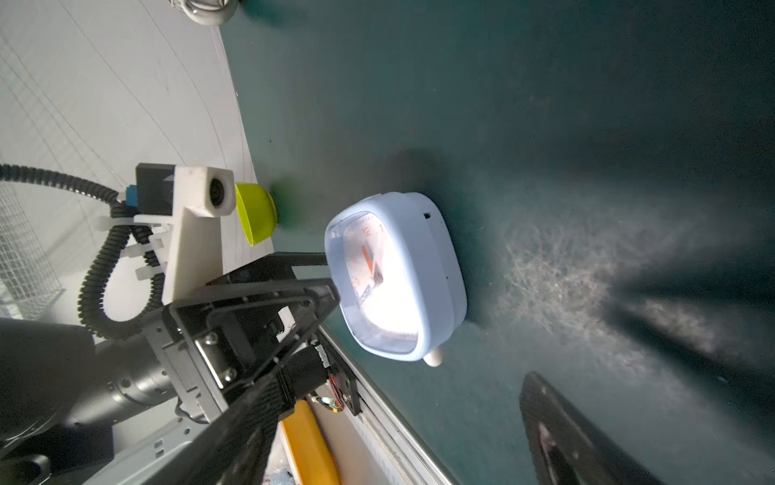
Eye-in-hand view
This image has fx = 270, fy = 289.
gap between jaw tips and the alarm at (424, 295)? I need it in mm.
53mm
